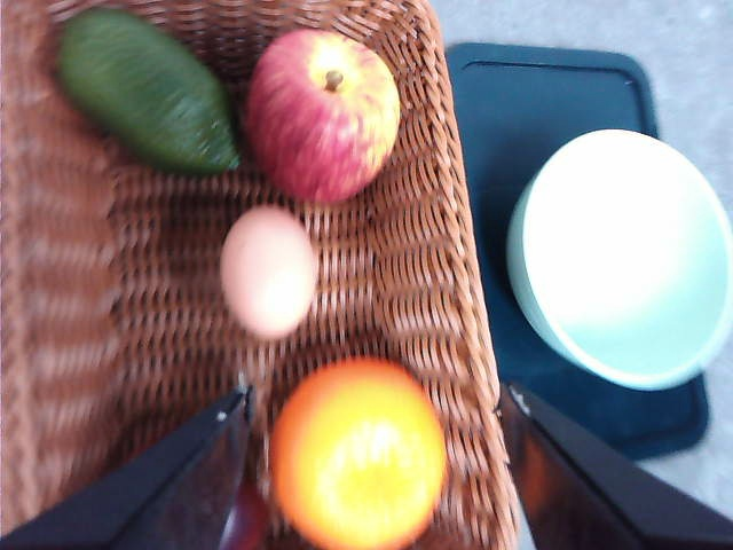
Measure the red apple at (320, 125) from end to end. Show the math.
Real size ≈ 7.4 cm
Edge pixels: (308, 200), (336, 34)
Apparent size = √((336 − 308)² + (200 − 34)²) = 168 px
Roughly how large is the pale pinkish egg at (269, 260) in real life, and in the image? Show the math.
Real size ≈ 6.1 cm
Edge pixels: (269, 206), (269, 338)
Apparent size = 338 − 206 = 132 px
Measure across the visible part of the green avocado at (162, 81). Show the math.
Real size ≈ 4.7 cm
Edge pixels: (116, 137), (188, 50)
Apparent size = √((188 − 116)² + (137 − 50)²) = 113 px
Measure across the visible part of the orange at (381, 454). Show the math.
Real size ≈ 7.5 cm
Edge pixels: (270, 454), (446, 454)
Apparent size = 446 − 270 = 176 px
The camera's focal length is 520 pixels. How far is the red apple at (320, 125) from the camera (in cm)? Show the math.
Distance = focal length × real size ÷ apparent size = 520 × 7.4 ÷ 168 = 22.9 cm
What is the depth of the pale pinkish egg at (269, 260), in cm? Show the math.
Distance = focal length × real size ÷ apparent size = 520 × 6.1 ÷ 132 = 24.0 cm
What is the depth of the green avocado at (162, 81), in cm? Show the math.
Distance = focal length × real size ÷ apparent size = 520 × 4.7 ÷ 113 = 21.6 cm
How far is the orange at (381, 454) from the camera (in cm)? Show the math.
Distance = focal length × real size ÷ apparent size = 520 × 7.5 ÷ 176 = 22.2 cm
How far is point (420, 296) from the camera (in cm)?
26.1
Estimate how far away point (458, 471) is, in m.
0.25
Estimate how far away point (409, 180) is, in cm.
26.7
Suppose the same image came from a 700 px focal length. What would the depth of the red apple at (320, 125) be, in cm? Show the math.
Distance = focal length × real size ÷ apparent size = 700 × 7.4 ÷ 168 = 30.8 cm
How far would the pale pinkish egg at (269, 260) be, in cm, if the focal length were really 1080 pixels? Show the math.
Distance = focal length × real size ÷ apparent size = 1080 × 6.1 ÷ 132 = 49.9 cm
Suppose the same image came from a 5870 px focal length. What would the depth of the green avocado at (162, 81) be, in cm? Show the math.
Distance = focal length × real size ÷ apparent size = 5870 × 4.7 ÷ 113 = 244.2 cm
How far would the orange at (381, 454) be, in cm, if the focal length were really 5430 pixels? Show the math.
Distance = focal length × real size ÷ apparent size = 5430 × 7.5 ÷ 176 = 231.4 cm
